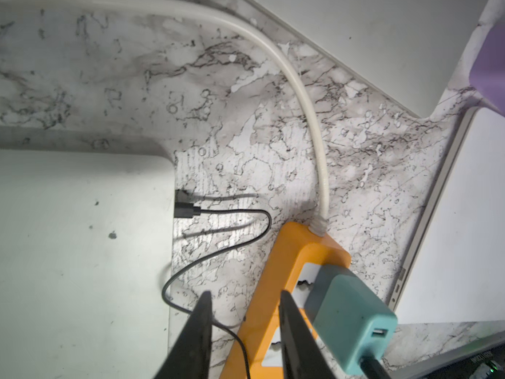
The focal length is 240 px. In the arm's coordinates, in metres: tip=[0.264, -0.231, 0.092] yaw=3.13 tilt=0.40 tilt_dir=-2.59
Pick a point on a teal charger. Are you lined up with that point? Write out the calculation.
Teal charger: pixel (353, 320)
Spot straight below the gripper: (200, 212)
Error right in the picture ~ 0.075 m
Error up in the picture ~ -0.046 m
Picture right, in the arm's axes = (cos(yaw), sin(yaw)) = (cos(3.13), sin(3.13)) = (-1.000, 0.012)
Picture up, in the arm's axes = (-sin(yaw), cos(yaw)) = (-0.012, -1.000)
Move = error right * picture right + error up * picture up = 0.075 * (-1.000, 0.012) + (-0.046) * (-0.012, -1.000) = (-0.074, 0.047) m
Target = tip + move = (0.264, -0.231) + (-0.074, 0.047) = (0.190, -0.184) m
Length of the move = sqrt((-0.074)**2 + 0.047**2) = 0.088 m
Lined up (within 0.02 m)? 0.088 >= 0.02, so no
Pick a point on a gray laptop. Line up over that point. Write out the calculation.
Gray laptop: pixel (384, 4)
Spot straight below the gripper: (200, 212)
Error right in the picture ~ 0.123 m
Error up in the picture ~ 0.126 m
Picture right, in the arm's axes = (cos(yaw), sin(yaw)) = (cos(3.13), sin(3.13)) = (-1.000, 0.012)
Picture up, in the arm's axes = (-sin(yaw), cos(yaw)) = (-0.012, -1.000)
Move = error right * picture right + error up * picture up = 0.123 * (-1.000, 0.012) + 0.126 * (-0.012, -1.000) = (-0.125, -0.125) m
Target = tip + move = (0.264, -0.231) + (-0.125, -0.125) = (0.139, -0.356) m
Length of the move = sqrt((-0.125)**2 + (-0.125)**2) = 0.177 m
Lined up before the move (within 0.02 m)? 0.177 >= 0.02, so no
